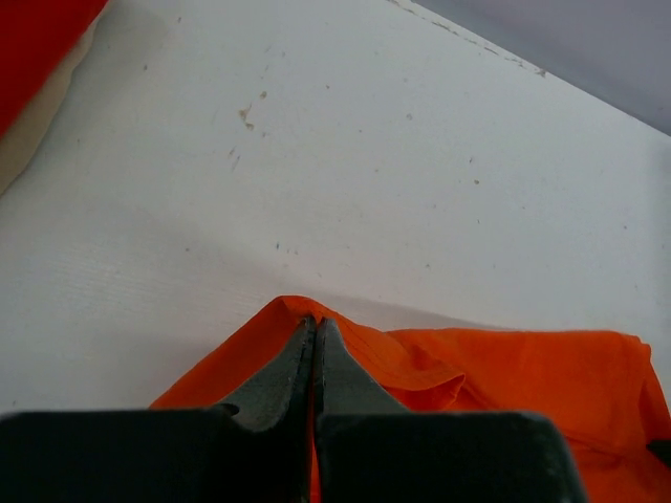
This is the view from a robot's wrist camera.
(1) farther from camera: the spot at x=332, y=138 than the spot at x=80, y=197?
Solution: Yep
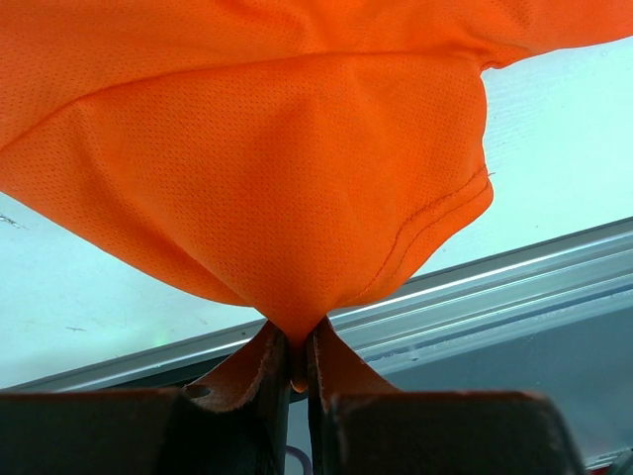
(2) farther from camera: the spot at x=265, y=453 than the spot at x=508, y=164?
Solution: Nope
